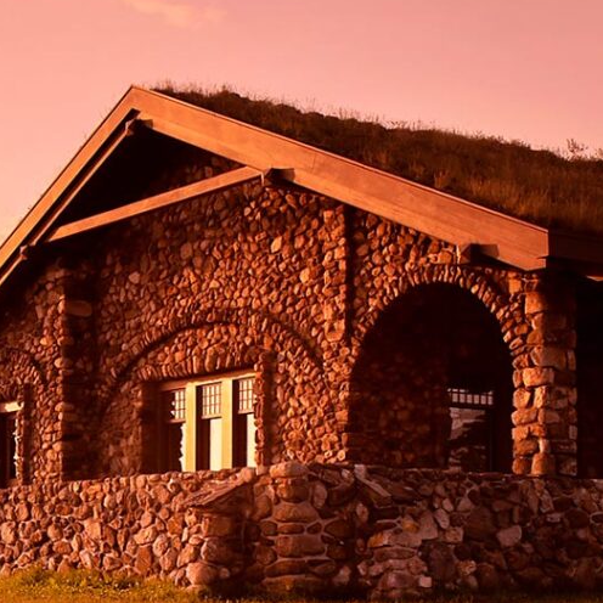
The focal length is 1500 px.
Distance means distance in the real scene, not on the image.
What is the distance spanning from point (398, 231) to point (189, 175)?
18.3 ft

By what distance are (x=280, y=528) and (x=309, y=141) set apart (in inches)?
293

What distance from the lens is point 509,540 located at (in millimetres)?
15980

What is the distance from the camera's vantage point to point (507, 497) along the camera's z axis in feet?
52.7

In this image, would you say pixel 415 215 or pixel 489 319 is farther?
pixel 489 319

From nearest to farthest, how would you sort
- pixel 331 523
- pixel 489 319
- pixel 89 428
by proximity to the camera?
1. pixel 331 523
2. pixel 489 319
3. pixel 89 428

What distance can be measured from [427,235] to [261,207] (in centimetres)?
402

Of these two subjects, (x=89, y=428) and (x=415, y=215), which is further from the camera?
(x=89, y=428)

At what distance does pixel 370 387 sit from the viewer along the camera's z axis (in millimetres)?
20192

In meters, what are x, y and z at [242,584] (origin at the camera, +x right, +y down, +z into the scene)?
(-0.61, 2.90, 15.28)

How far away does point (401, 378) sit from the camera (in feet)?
67.0

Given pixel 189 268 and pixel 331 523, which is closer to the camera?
pixel 331 523

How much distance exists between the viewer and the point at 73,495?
18218mm

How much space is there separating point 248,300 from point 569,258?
687 centimetres

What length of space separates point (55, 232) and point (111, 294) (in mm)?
1373

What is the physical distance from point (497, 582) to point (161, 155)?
1122cm

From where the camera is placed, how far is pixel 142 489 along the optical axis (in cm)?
1676

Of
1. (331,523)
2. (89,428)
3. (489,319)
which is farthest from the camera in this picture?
(89,428)

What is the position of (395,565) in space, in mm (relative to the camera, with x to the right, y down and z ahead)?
(955, 2677, 15074)

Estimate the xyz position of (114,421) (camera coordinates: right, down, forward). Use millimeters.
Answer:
(-3069, 1969, 24675)

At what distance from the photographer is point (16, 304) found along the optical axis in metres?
27.1

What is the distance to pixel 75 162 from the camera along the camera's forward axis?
954 inches

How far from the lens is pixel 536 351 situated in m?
17.1
